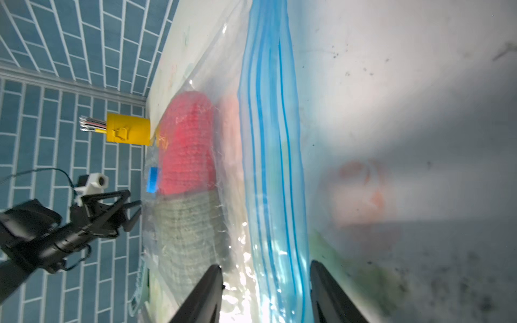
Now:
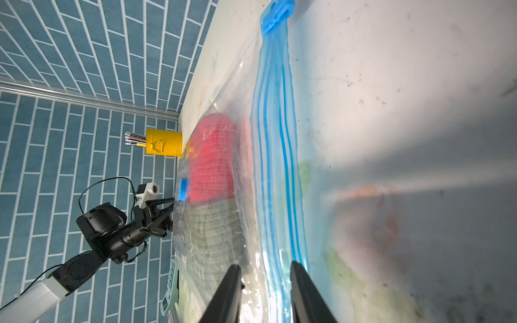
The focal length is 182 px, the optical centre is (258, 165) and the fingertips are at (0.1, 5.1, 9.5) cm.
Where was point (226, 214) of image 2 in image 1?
[206, 208]
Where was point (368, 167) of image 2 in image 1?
[353, 142]
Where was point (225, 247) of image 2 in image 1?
[205, 246]
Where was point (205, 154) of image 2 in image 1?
[179, 139]
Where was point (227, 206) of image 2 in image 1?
[207, 199]
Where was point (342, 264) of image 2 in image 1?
[326, 246]
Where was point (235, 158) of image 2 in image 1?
[217, 144]
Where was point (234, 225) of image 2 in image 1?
[215, 222]
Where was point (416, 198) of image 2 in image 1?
[404, 171]
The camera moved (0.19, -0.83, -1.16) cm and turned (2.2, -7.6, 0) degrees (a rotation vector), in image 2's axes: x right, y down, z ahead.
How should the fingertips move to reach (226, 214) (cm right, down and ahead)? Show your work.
Same point in image 1: (206, 208)
Lens distortion: small
Without the rotation = (206, 208) rotated by (-2.2, 7.6, 0) degrees = (231, 214)
Shift in x = 231 - 226 = 5 px, too small to triangulate
Estimated depth ≈ 18.9 cm
Right of the camera ≈ -3.3 cm
Down from the camera ≈ 4.7 cm
From the fingertips = (right, down, depth) - fingertips = (-3.3, 4.7, 18.9) - (0.1, 5.1, 9.5) = (-3.4, -0.4, 9.4) cm
Between the fingers? no
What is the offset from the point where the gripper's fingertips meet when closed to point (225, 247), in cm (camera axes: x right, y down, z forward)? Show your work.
Same point in image 1: (205, 246)
Lens distortion: small
Without the rotation = (205, 246) rotated by (-2.2, 7.6, 0) degrees = (230, 252)
Shift in x = 230 - 225 = 5 px, too small to triangulate
Estimated depth ≈ 18.5 cm
Right of the camera ≈ -3.4 cm
Down from the camera ≈ 7.7 cm
From the fingertips = (right, down, depth) - fingertips = (-3.4, 7.7, 18.5) - (0.1, 5.1, 9.5) = (-3.5, 2.6, 9.0) cm
Between the fingers? no
